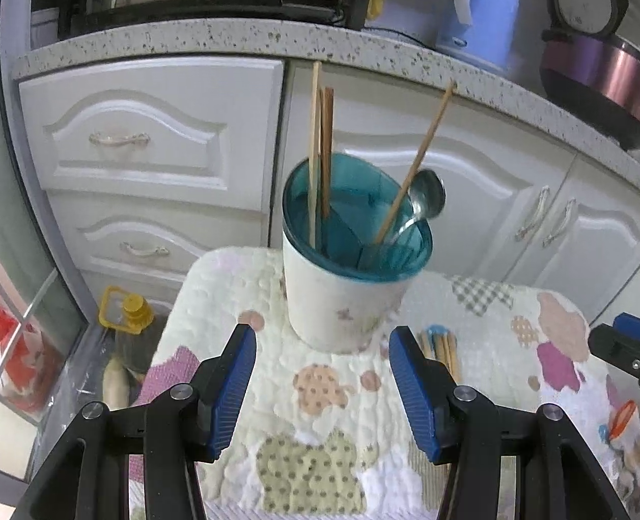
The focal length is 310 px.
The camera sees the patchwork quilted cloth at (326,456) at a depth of 0.209 m.
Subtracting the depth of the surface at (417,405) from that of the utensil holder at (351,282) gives 0.122 m.
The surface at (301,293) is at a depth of 0.239 m.
